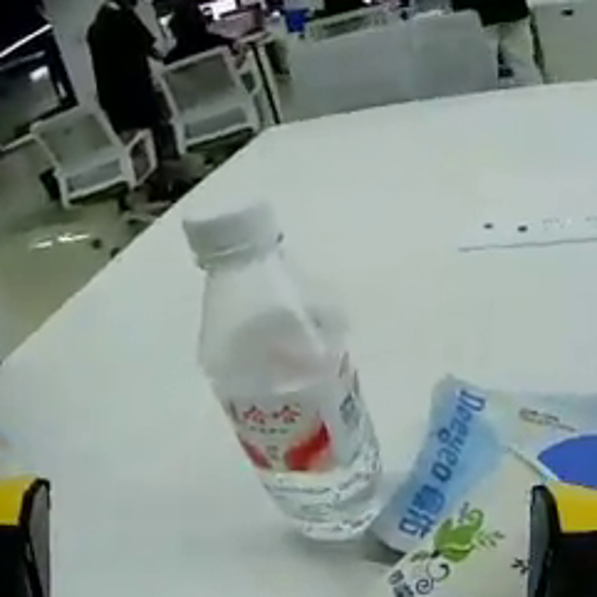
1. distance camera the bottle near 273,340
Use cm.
Looks like 18.6 cm.
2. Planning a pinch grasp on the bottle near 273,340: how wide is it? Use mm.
Maybe 52 mm.
